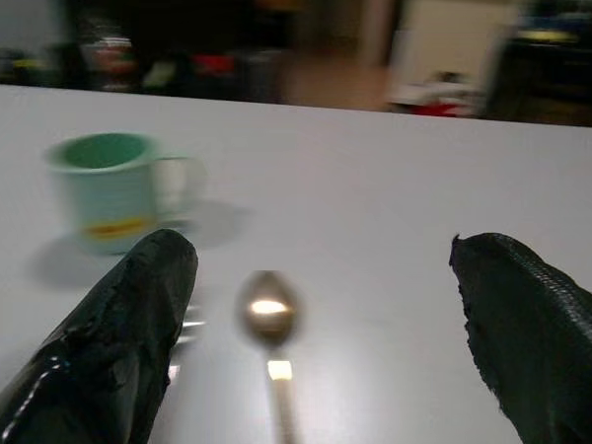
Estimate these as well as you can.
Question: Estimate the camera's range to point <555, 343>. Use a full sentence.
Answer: The depth of point <555, 343> is 6.6 centimeters.

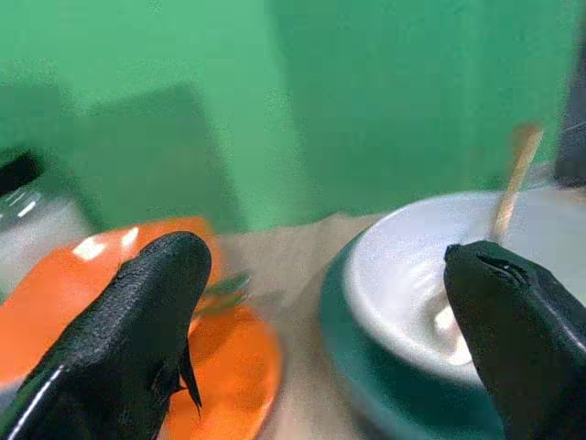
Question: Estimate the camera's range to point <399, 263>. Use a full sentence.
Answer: The depth of point <399, 263> is 27.1 centimeters.

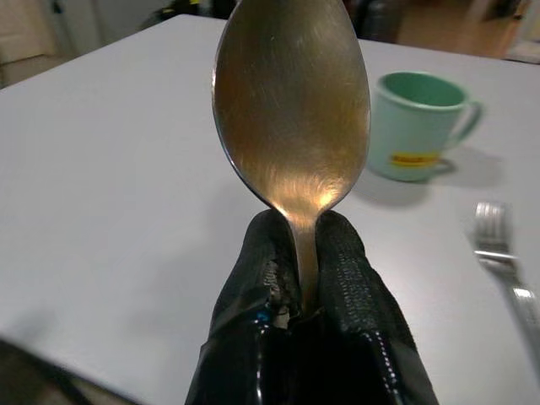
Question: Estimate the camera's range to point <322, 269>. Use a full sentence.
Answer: The depth of point <322, 269> is 7.3 centimeters.

